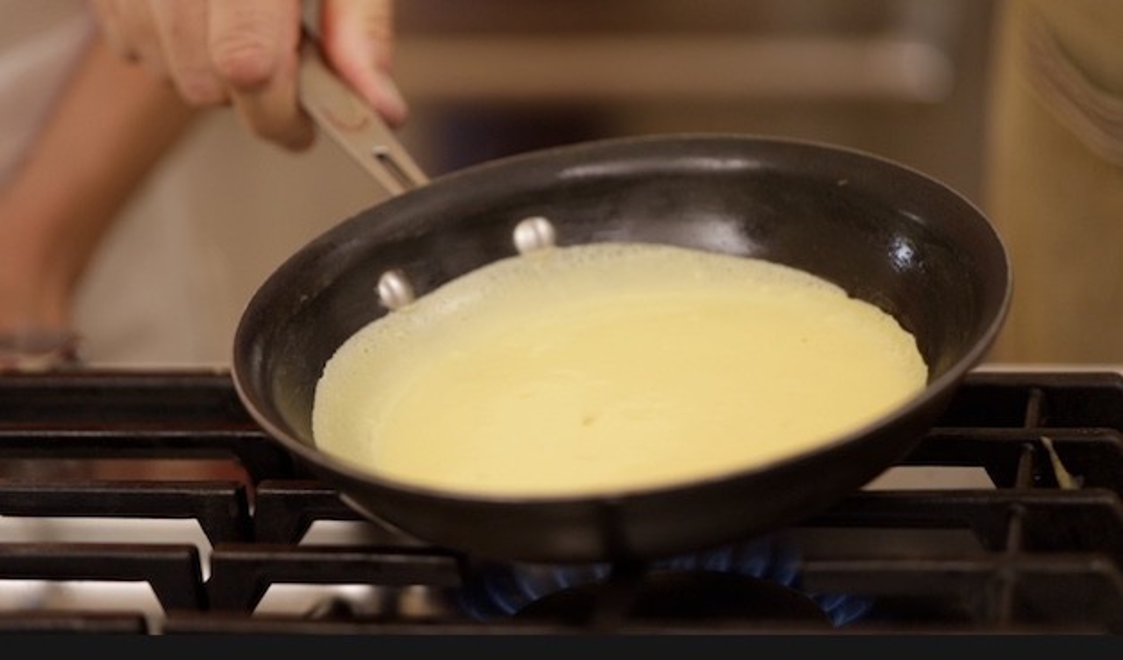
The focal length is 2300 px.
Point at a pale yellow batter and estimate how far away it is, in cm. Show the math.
Location: (608, 372)
Opposite edges: (319, 399), (914, 346)
Apparent size = √((914 − 319)² + (399 − 346)²) = 597 px
Actual size ≈ 19.4 cm
Distance from the camera = focal length × actual size / apparent size = 2300 × 19.4 / 597 = 74.7 cm
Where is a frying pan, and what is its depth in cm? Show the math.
Location: (641, 204)
Opposite edges: (233, 365), (1005, 269)
Apparent size = √((1005 − 233)² + (365 − 269)²) = 778 px
Actual size ≈ 25.7 cm
Distance from the camera = focal length × actual size / apparent size = 2300 × 25.7 / 778 = 76.0 cm
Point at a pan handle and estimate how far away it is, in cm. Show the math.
Location: (354, 124)
Opposite edges: (301, 45), (410, 188)
Apparent size = √((410 − 301)² + (188 − 45)²) = 180 px
Actual size ≈ 6.6 cm
Distance from the camera = focal length × actual size / apparent size = 2300 × 6.6 / 180 = 84.3 cm
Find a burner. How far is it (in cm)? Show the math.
Location: (662, 591)
Opposite edges: (462, 591), (869, 601)
Apparent size = √((869 − 462)² + (601 − 591)²) = 407 px
Actual size ≈ 12.5 cm
Distance from the camera = focal length × actual size / apparent size = 2300 × 12.5 / 407 = 70.6 cm
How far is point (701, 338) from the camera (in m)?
0.76
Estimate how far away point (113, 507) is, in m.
0.73
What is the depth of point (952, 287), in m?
0.72
